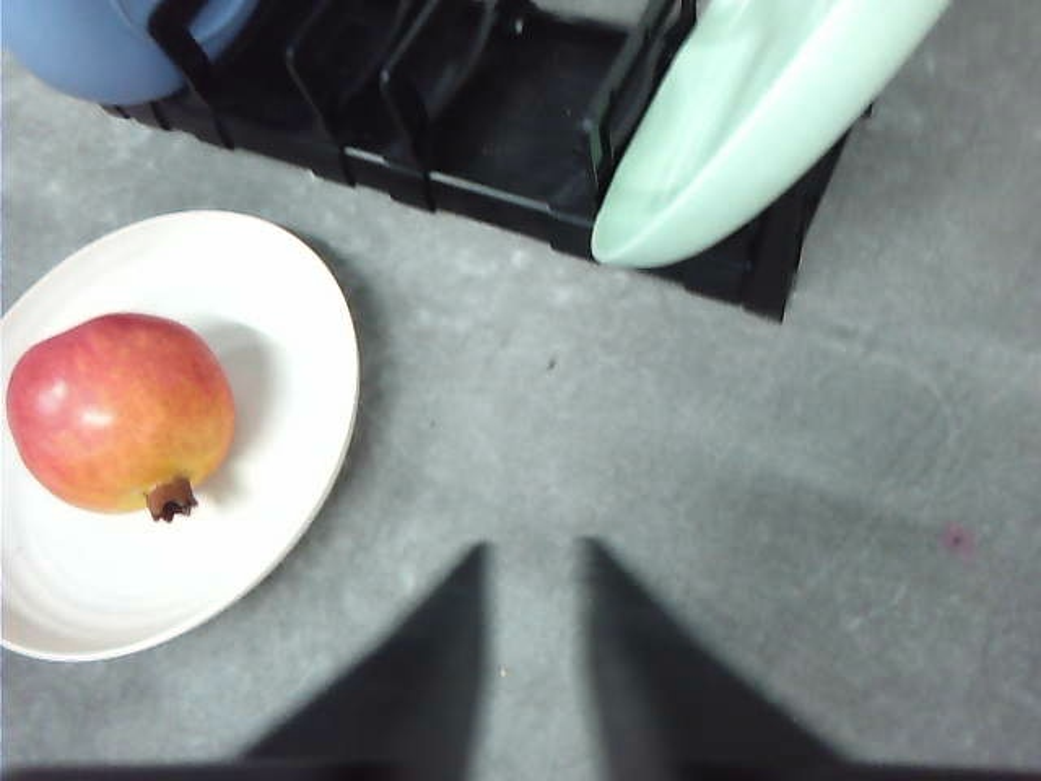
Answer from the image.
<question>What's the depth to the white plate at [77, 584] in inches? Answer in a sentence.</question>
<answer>I'd say 12.2 inches.</answer>
